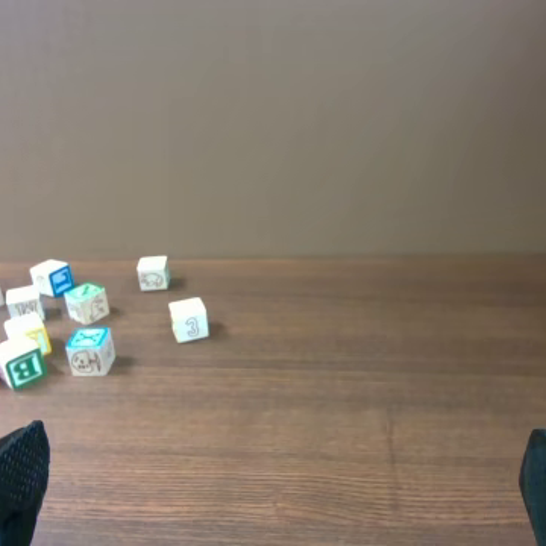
> More than 2 centimetres wide: is that true of the baseball cube at [88, 343]? True or false?
true
> Tell me how far into the scene the baseball cube at [88, 343] sits, measured from the camera.
roughly 41.2 centimetres
